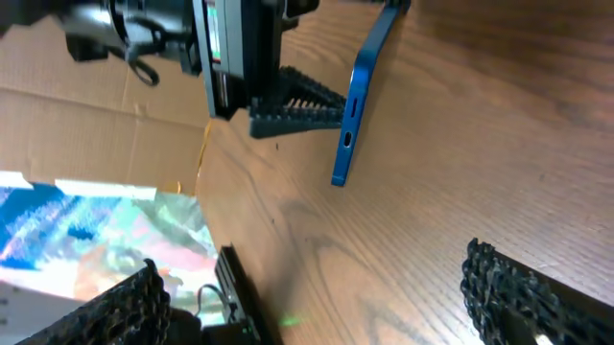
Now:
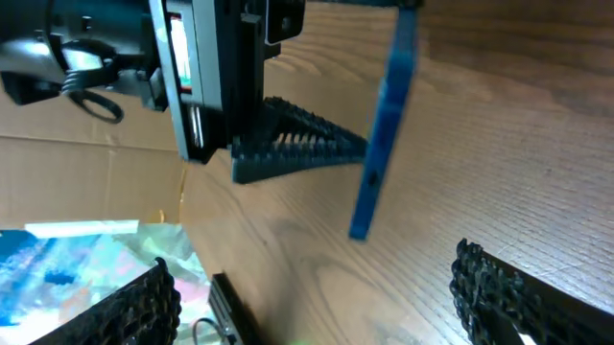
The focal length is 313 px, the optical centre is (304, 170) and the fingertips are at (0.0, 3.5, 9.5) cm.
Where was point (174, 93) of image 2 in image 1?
[206, 60]
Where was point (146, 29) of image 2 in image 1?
[187, 9]
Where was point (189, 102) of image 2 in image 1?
[218, 70]
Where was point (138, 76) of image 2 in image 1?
[180, 47]
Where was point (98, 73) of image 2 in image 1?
[149, 44]
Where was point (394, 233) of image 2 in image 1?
[394, 222]
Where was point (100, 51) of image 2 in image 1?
[151, 26]
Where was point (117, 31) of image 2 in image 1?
[165, 9]
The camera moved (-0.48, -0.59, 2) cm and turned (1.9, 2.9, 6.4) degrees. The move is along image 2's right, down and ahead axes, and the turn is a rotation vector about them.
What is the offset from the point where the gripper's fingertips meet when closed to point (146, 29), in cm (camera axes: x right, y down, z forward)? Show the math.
Match in image 1: (187, 9)
Lens distortion: small, but the parallax is too slight for a reliable depth
Depth ~ 13.3 cm
Right of the camera = (x - centre x) * depth / focal length = (146 - 304) * 13.3 / 313 = -6.7 cm
Down from the camera = (y - centre y) * depth / focal length = (29 - 170) * 13.3 / 313 = -6.0 cm
From the fingertips = (right, down, depth) - fingertips = (-6.7, -6.0, 13.3) - (0.0, 3.5, 9.5) = (-6.7, -9.5, 3.8) cm
Would closing now pinch that exact spot? no
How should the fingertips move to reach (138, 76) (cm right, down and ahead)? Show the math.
Match in image 1: (180, 47)
Lens distortion: small
With the camera's turn undone = (180, 47) rotated by (-1.9, -2.9, -6.4) degrees = (150, 72)
Parallax in x = 150 - 138 = 12 px
Pixels from centre = 150 - 304 = -154 px
Depth = (focal length * move right - pixels from centre * move ahead) / parallax = (313 * (-0.48) - (-154) * 2) / 12 = (-150.24 - (-308)) / 12 = 157.76 / 12 = 13.1 cm
Right of the camera = (x - centre x) * depth / focal length = (138 - 304) * 13.1 / 313 = -6.9 cm
Down from the camera = (y - centre y) * depth / focal length = (76 - 170) * 13.1 / 313 = -3.9 cm
From the fingertips = (right, down, depth) - fingertips = (-6.9, -3.9, 13.1) - (0.0, 3.5, 9.5) = (-6.9, -7.4, 3.6) cm
Would closing now pinch that exact spot? no
